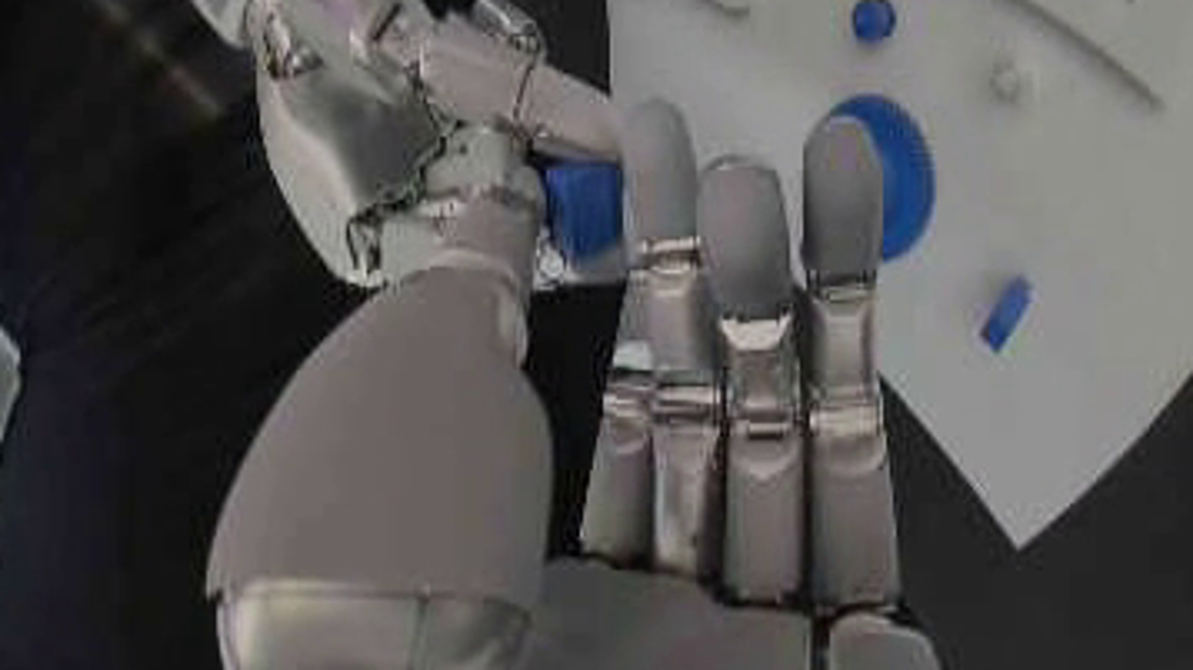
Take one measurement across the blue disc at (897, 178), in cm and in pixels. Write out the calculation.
Actual span ≈ 5.5 cm
Edges: (868, 94), (919, 242)
Span in pixels = √((919 - 868)² + (242 - 94)²) = 157 px
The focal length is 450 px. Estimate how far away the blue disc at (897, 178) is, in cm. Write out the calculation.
Depth = focal length × actual span / span in pixels = 450 × 5.5 / 157 = 15.8 cm
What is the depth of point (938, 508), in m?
0.19
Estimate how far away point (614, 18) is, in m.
0.32
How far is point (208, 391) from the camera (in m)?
0.72
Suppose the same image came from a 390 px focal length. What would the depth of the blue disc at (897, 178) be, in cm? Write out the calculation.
Depth = focal length × actual span / span in pixels = 390 × 5.5 / 157 = 13.7 cm
